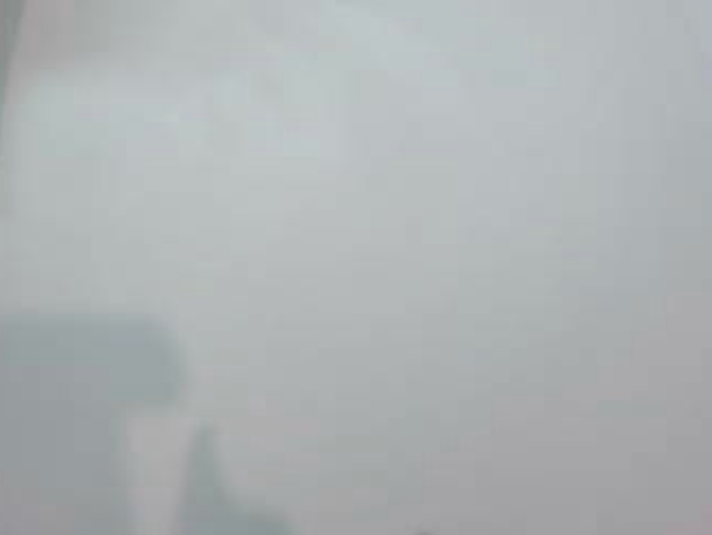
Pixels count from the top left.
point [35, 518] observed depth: 317 mm
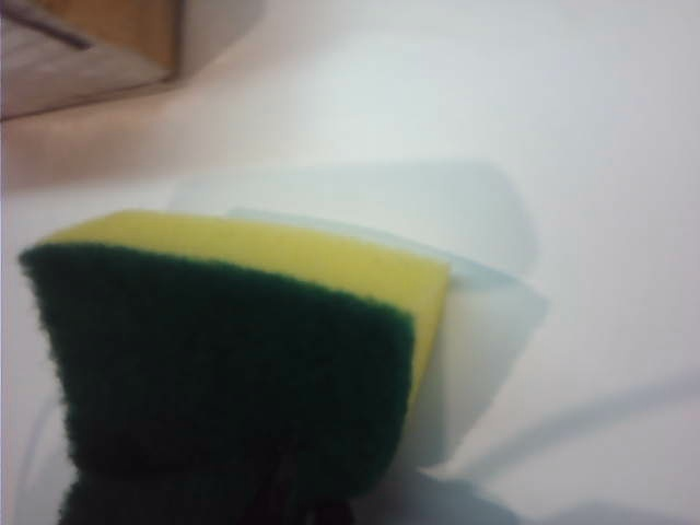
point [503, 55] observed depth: 94 mm
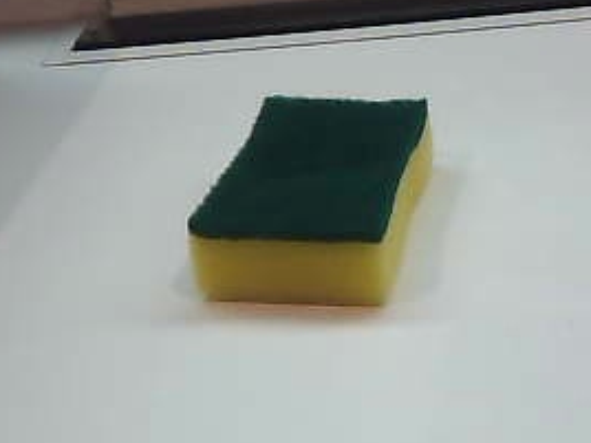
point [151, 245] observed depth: 403 mm
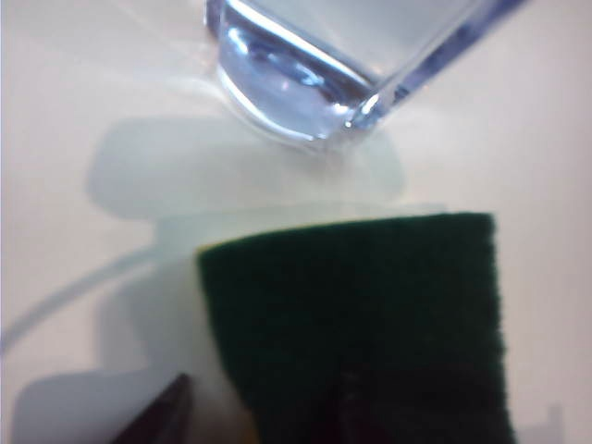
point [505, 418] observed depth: 126 mm
